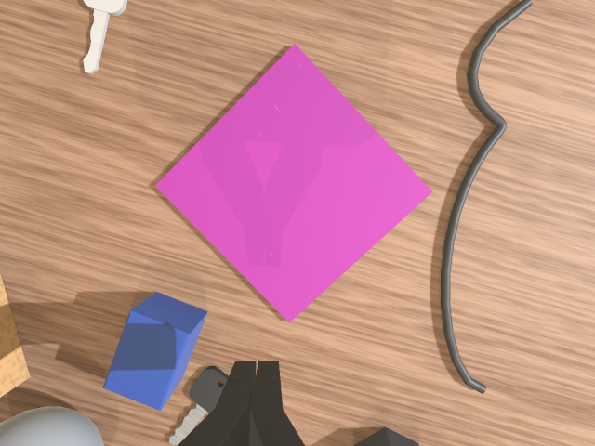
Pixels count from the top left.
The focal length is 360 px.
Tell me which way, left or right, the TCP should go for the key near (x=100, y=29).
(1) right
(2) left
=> (2) left
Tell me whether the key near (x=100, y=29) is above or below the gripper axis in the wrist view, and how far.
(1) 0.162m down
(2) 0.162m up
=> (2) 0.162m up
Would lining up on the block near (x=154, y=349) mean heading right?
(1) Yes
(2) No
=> (2) No
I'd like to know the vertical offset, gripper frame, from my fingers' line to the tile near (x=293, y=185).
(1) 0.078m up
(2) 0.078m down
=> (1) 0.078m up
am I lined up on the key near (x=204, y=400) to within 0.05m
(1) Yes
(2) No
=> (2) No
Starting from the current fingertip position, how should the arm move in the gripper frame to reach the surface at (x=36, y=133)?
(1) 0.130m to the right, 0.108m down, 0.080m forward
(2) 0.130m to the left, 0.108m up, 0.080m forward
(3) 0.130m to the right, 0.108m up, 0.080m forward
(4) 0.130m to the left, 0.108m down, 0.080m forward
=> (2) 0.130m to the left, 0.108m up, 0.080m forward
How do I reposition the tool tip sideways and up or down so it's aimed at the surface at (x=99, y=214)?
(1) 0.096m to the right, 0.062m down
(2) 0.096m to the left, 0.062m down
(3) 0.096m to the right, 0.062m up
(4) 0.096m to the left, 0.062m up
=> (4) 0.096m to the left, 0.062m up
